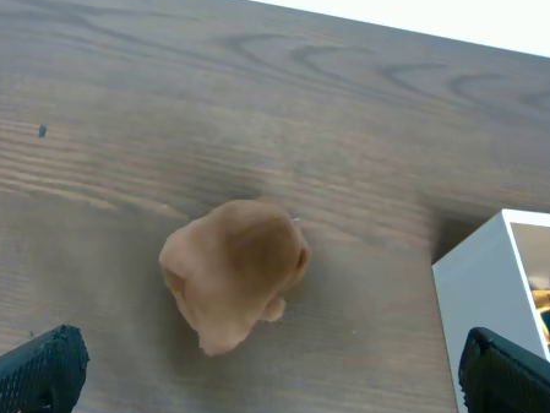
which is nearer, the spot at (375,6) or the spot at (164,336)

the spot at (164,336)

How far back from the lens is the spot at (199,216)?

approx. 35.4cm

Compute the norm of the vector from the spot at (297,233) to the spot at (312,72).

approx. 26.5cm

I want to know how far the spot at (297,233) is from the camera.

approx. 28.4cm

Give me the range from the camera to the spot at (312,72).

approx. 47.7cm

